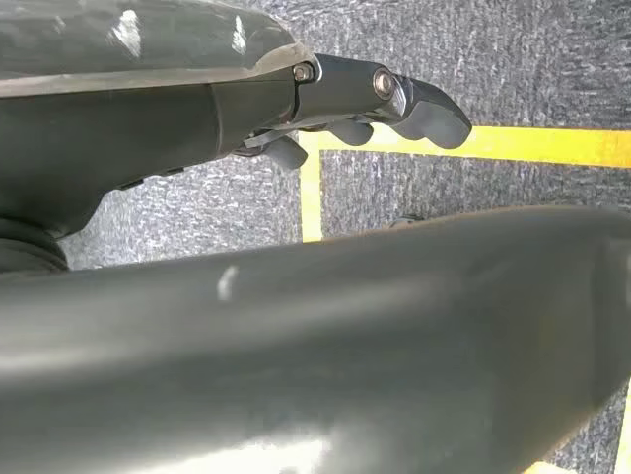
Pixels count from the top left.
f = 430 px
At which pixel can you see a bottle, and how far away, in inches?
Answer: I don't see the bottle anywhere in the frame.
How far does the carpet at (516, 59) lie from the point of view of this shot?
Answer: 23.0 inches
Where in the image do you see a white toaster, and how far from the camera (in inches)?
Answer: I don't see the white toaster anywhere in the frame.
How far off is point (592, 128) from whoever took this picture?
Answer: 21.6 inches
